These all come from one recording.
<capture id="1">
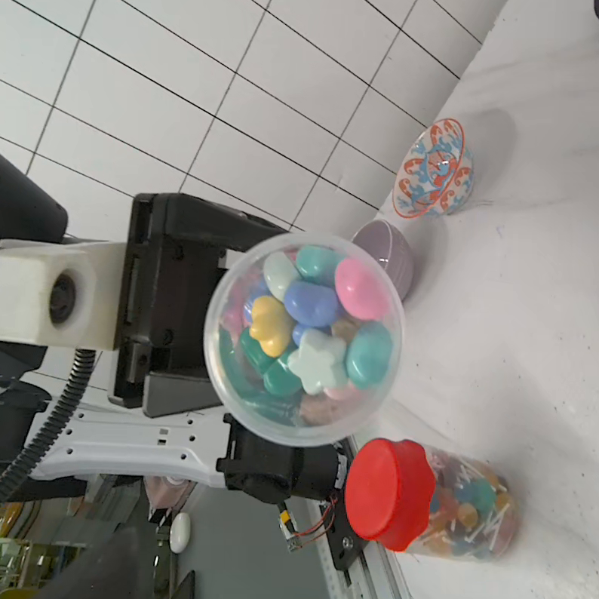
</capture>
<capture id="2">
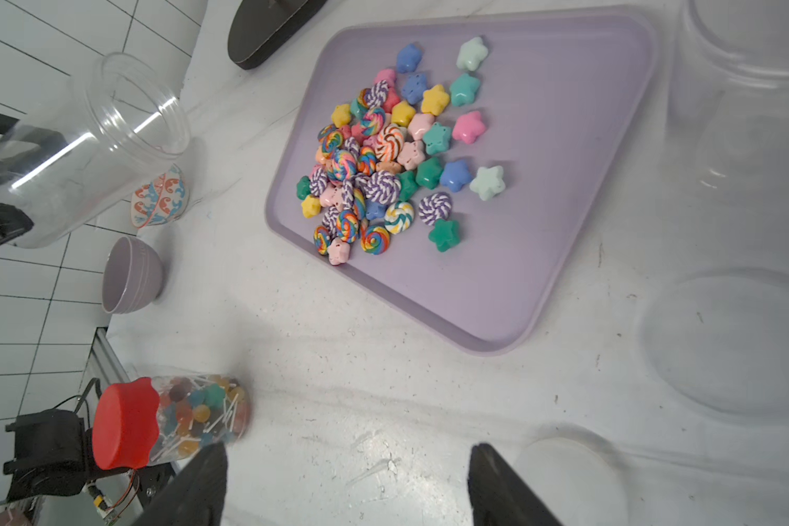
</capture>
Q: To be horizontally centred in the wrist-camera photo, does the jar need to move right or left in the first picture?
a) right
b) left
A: b)
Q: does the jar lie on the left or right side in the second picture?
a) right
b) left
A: b)
